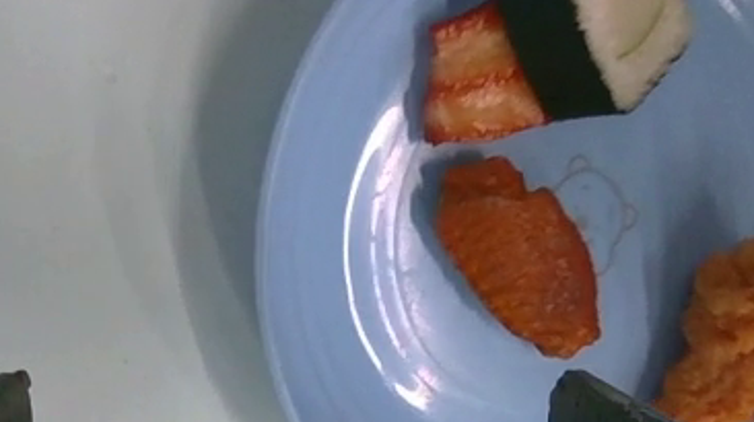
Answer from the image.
> Using top-left origin pixel coordinates, which of the orange nugget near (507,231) or the sushi roll has the minimum vertical coordinate?
Options: the sushi roll | the orange nugget
the sushi roll
> If the items were listed from top to bottom as they appear in the image, would the orange nugget come before the sushi roll?
Options: no | yes
no
